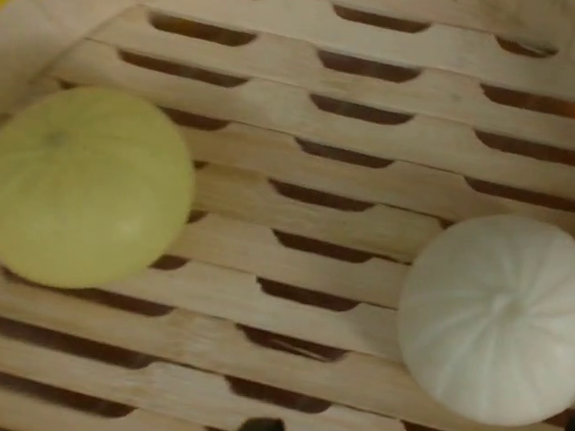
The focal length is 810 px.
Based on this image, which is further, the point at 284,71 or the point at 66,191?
the point at 284,71

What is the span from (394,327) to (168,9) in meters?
0.120

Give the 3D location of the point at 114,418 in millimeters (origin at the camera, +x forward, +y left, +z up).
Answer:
(229, 47, -56)

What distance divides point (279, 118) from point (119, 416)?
0.315ft

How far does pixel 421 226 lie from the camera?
9.03 inches

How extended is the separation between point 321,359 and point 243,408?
0.025 m

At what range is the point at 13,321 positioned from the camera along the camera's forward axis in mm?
243

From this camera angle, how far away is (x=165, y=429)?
0.226 meters

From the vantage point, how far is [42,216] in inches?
8.62

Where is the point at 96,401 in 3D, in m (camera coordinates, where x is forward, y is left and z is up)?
(0.232, 0.052, -0.052)

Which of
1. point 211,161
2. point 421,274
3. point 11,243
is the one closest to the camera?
point 421,274

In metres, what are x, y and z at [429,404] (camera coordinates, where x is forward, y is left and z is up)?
(0.212, -0.038, -0.050)

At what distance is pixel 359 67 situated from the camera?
24.6 cm

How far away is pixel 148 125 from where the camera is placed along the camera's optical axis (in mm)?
228

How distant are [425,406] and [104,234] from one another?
0.314ft

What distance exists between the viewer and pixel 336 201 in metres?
0.238

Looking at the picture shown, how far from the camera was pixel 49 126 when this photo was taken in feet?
0.736

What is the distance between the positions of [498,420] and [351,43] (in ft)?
0.399

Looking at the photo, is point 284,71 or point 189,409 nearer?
point 189,409

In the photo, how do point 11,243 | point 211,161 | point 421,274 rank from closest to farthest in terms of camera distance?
point 421,274
point 11,243
point 211,161

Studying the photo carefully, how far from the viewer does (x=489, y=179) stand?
0.752ft

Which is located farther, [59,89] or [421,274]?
[59,89]
